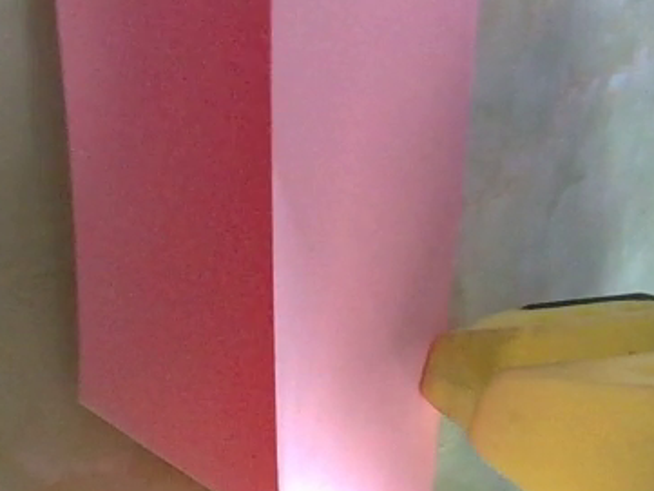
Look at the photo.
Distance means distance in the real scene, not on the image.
Can you measure the spot at column 0, row 167 to the spot at column 42, row 272? 0.5 inches
Along the viewing direction, how far away is the spot at column 174, row 281? 3.0 inches
how far away is the spot at column 120, row 317 from the camera in this shot 3.2 inches
Please report the distance between the lens and the spot at column 173, row 28. 2.8 inches
Report the point-to-point distance between the spot at column 104, row 314 and the spot at column 102, row 216. 0.5 inches
Camera-to-spot at column 102, row 216 range? 3.1 inches
